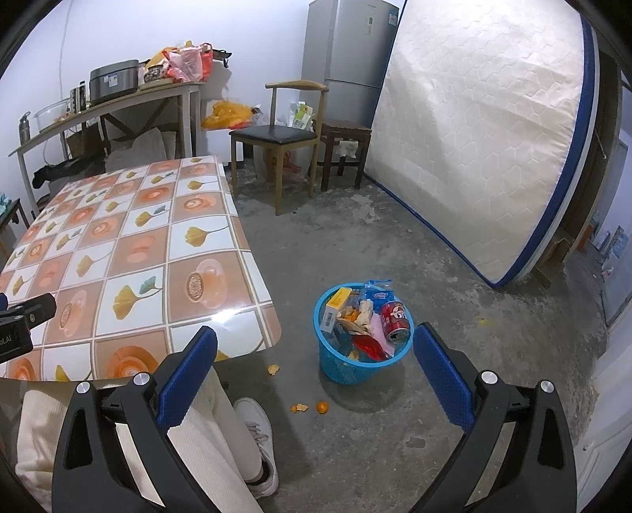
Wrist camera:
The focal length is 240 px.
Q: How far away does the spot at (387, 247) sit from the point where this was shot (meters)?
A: About 1.176 meters.
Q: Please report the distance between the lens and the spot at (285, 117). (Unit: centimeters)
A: About 206.7 centimeters.
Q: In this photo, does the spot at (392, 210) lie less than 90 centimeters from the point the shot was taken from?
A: No.
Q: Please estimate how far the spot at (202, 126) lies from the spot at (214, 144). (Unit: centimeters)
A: About 25.7 centimeters.
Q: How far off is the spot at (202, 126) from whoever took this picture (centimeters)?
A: About 161.9 centimeters.
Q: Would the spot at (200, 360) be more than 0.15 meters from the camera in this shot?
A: No.
